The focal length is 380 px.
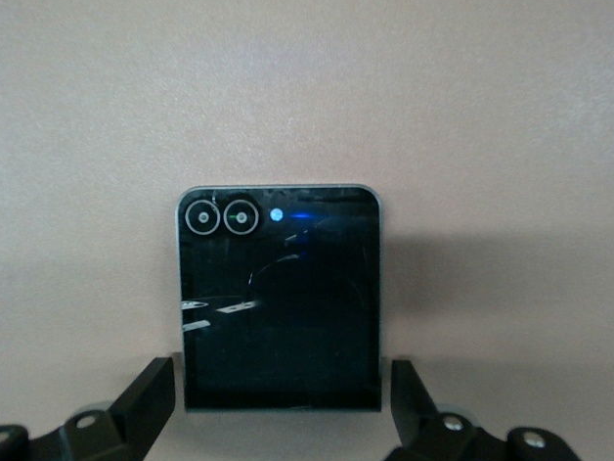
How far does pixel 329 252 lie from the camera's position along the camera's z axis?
138 millimetres

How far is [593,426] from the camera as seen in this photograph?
0.149m

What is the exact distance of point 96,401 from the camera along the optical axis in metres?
0.154

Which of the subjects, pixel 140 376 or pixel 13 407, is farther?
pixel 13 407

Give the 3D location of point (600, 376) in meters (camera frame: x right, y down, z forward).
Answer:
(0.117, 0.058, 0.147)

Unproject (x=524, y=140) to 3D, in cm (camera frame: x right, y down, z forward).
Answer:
(8.2, -3.4, 14.0)

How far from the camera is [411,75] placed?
14.0cm

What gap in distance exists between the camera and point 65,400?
0.507 feet

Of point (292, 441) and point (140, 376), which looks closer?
point (140, 376)

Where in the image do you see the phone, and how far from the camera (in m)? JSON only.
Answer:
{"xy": [281, 299], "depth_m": 0.138}

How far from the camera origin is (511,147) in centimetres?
14.1

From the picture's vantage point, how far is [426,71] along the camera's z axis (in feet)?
0.457

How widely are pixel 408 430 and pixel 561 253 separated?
0.089 m

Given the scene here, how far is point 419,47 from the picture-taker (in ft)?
0.455

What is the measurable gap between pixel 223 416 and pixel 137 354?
43 millimetres

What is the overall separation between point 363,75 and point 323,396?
0.396ft

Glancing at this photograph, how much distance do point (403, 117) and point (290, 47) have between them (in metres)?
0.049
